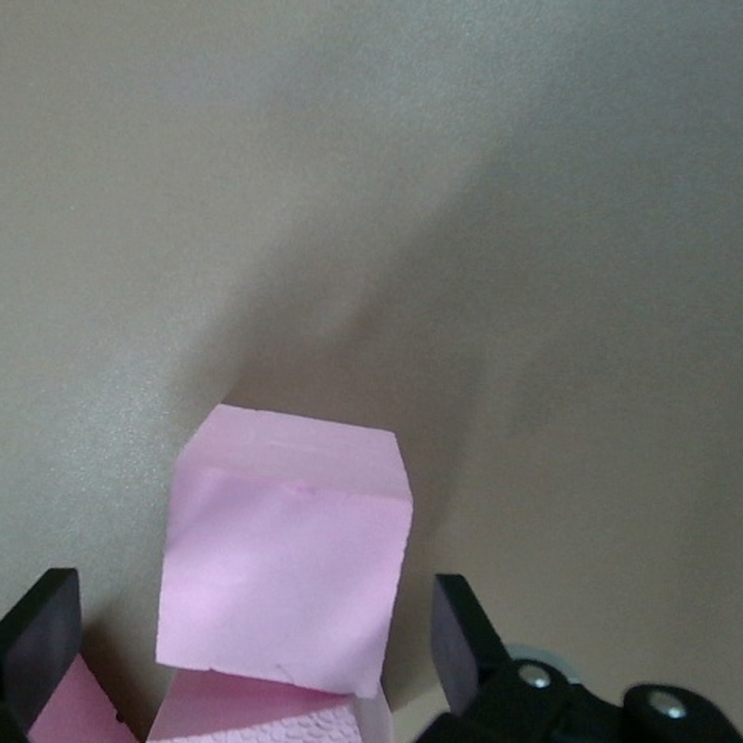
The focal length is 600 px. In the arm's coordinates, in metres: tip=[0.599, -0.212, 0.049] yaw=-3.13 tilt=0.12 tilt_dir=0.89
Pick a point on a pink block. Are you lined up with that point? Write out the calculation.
Pink block: pixel (282, 565)
Spot straight below the gripper: (256, 604)
Error right in the image ≈ 0.008 m
Error up in the image ≈ 0.014 m
Image right, in the arm's axes = (cos(yaw), sin(yaw)) = (cos(-3.13), sin(-3.13)) = (-1.000, -0.012)
Image up, in the arm's axes = (-sin(yaw), cos(yaw)) = (0.012, -1.000)
Move = error right × image right + error up × image up = 0.008 × (-1.000, -0.012) + 0.014 × (0.012, -1.000) = (-0.008, -0.014) m
Target = tip + move = (0.599, -0.212) + (-0.008, -0.014) = (0.591, -0.226) m
Length of the move = √((-0.008)² + (-0.014)²) = 0.016 m
Lined up (within 0.02 m)? 0.016 < 0.02, so yes
